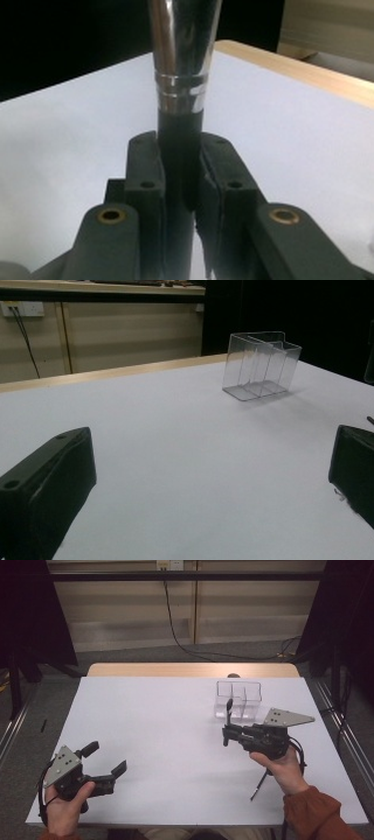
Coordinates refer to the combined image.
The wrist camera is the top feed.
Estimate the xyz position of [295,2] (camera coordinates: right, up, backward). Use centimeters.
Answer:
(49.2, 63.6, -165.6)

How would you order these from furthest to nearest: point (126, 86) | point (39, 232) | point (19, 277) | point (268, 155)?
point (126, 86) → point (268, 155) → point (39, 232) → point (19, 277)

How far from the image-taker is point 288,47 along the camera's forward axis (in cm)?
197.8

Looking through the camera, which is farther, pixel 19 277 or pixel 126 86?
pixel 126 86

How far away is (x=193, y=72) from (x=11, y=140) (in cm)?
39.9

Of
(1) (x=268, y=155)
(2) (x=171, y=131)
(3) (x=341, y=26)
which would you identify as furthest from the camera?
(3) (x=341, y=26)

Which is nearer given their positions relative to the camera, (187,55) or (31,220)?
(187,55)

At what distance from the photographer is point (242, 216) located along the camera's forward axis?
7.5 cm

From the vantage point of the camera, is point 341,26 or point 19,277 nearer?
point 19,277

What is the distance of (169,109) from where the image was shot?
7.6 cm

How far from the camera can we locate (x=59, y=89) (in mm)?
518

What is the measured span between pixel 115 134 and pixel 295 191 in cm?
20.6

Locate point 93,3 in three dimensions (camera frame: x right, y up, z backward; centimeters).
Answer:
(-25.1, 36.4, -89.8)

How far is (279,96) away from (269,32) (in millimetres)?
989

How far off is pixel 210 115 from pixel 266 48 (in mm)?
1055

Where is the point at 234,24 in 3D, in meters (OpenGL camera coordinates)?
(0.162, 0.402, -1.229)

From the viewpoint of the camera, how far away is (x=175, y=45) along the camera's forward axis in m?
0.067

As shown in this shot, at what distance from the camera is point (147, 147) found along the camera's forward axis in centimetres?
8.6

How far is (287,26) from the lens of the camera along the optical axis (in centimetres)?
174.0

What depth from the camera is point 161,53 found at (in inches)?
2.74

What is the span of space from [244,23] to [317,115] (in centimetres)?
92.9

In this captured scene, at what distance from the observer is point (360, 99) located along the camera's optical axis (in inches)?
18.88

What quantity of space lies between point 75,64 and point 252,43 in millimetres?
689
